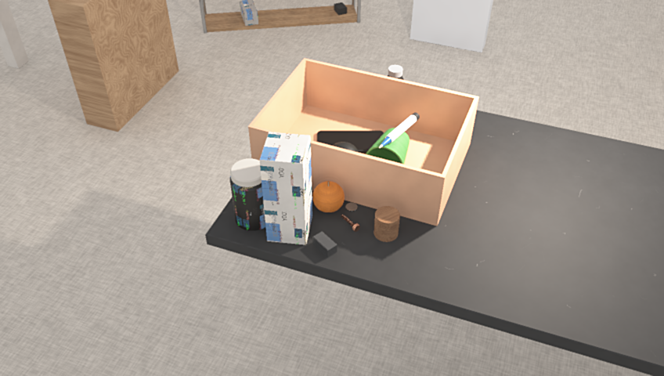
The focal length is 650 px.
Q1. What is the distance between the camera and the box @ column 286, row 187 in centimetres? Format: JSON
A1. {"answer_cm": 108.1}

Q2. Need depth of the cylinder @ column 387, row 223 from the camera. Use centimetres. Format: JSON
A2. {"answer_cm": 114.5}

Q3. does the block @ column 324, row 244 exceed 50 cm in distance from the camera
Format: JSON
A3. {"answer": true}

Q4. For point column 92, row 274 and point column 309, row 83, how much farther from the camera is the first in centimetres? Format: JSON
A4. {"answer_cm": 61.1}

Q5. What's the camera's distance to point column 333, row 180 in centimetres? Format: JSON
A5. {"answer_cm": 123.5}

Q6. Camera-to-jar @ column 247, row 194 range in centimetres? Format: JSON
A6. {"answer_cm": 112.7}

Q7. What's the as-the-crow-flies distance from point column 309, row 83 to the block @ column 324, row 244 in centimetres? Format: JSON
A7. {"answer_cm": 44.2}

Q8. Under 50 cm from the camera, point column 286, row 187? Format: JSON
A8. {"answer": false}

